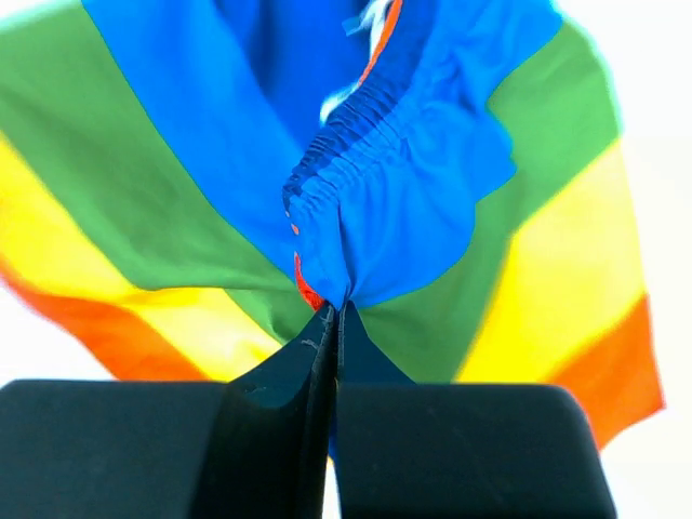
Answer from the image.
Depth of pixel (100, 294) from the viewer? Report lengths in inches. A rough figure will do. About 10 in.
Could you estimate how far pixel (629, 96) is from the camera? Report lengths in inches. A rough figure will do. About 11 in.
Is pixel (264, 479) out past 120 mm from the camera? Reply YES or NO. NO
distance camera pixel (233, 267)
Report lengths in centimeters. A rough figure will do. Its depth is about 24 cm.
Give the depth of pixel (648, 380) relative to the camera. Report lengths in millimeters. 283 mm.
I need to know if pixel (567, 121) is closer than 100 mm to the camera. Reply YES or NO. NO
